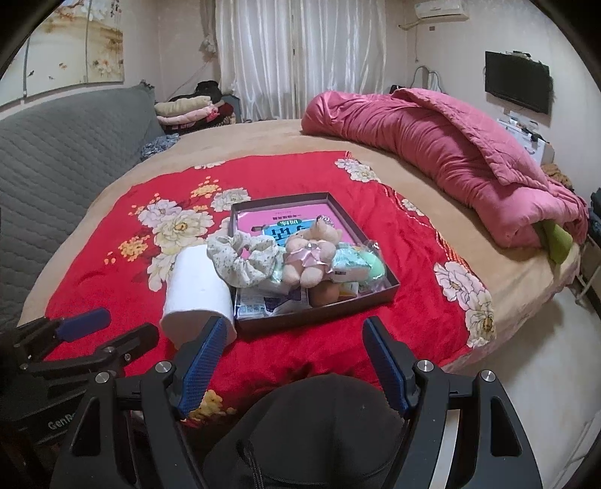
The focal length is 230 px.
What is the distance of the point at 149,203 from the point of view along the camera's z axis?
0.604 metres

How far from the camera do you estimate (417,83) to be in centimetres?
236.3

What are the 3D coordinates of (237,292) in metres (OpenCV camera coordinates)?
(-0.073, 0.044, 0.281)

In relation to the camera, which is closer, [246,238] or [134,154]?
[246,238]

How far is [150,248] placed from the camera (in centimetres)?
43.2

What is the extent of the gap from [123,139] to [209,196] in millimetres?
1023

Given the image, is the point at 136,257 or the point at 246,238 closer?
the point at 246,238

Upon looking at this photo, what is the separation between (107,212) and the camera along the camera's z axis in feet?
1.960

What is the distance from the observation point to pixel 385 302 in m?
0.316

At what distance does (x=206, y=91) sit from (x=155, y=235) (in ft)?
8.174

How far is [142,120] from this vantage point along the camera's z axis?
46.62 inches

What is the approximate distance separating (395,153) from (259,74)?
2297 mm

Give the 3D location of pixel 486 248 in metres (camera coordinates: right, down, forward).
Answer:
(0.438, -0.021, 0.402)

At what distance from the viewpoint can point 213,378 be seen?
24.2cm

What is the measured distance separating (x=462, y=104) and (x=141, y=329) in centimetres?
93.9

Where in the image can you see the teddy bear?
[310,260]

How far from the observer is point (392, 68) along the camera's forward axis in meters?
2.258

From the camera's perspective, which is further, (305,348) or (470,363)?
(470,363)

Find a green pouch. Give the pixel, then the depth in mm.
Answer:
[361, 265], 280 mm
